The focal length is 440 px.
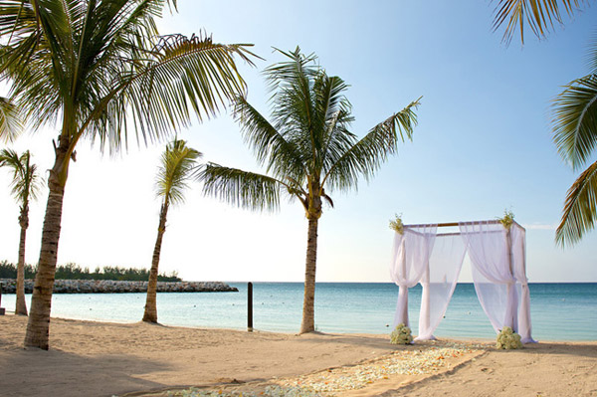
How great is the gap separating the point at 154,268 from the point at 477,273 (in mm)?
8084

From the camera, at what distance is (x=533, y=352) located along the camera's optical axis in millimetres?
7250

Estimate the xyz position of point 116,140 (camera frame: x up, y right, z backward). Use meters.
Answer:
(0.79, -2.49, -6.09)

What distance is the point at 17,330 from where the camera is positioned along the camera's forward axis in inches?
317

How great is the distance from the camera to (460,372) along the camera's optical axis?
18.4 ft

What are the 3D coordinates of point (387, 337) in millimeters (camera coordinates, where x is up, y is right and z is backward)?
(-3091, 1976, -9844)

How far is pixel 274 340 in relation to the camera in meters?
9.00

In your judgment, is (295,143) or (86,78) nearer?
(86,78)

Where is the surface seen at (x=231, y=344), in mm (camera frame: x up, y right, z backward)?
(-2736, -1256, -8297)

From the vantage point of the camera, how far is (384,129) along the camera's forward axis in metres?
9.96

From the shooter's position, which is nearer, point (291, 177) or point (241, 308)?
point (291, 177)

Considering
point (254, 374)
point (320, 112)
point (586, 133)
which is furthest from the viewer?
point (320, 112)

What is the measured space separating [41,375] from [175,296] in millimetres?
36429

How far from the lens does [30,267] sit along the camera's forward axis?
3841 centimetres

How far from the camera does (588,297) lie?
1457 inches

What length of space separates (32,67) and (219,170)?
15.6 ft

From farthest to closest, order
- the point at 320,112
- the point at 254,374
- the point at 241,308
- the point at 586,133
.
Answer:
the point at 241,308
the point at 320,112
the point at 586,133
the point at 254,374

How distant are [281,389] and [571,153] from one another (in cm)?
604

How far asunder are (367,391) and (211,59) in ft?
13.0

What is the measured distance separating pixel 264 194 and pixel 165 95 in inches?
205

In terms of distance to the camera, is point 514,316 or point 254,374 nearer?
point 254,374

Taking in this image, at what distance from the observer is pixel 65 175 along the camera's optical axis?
19.9ft

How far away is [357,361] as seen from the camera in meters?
6.48
